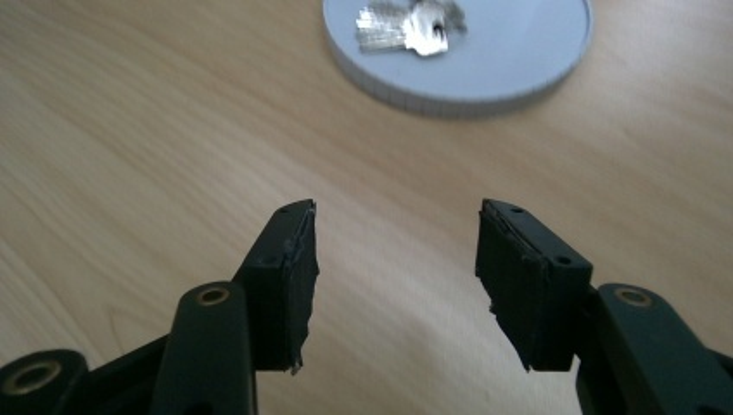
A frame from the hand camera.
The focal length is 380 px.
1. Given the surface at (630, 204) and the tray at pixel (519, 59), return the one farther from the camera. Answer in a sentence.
As for the surface at (630, 204) and the tray at pixel (519, 59), the farther away is the tray at pixel (519, 59).
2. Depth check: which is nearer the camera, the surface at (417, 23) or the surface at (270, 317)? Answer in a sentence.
Looking at the surface at (417, 23) and the surface at (270, 317), the camera sits closer to the surface at (270, 317).
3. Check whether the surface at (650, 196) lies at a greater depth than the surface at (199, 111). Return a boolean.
false
